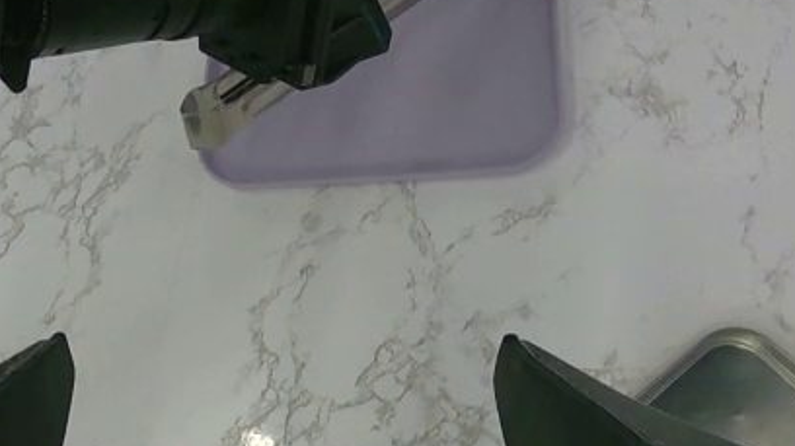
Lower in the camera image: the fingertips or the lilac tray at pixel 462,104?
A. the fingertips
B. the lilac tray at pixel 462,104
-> A
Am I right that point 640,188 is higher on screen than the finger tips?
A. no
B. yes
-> B
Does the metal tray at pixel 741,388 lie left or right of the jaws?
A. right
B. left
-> A
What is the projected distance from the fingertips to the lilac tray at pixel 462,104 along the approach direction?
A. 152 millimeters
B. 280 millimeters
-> B
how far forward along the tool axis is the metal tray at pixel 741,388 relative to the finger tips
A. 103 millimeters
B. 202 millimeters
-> A
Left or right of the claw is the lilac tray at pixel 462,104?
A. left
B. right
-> B
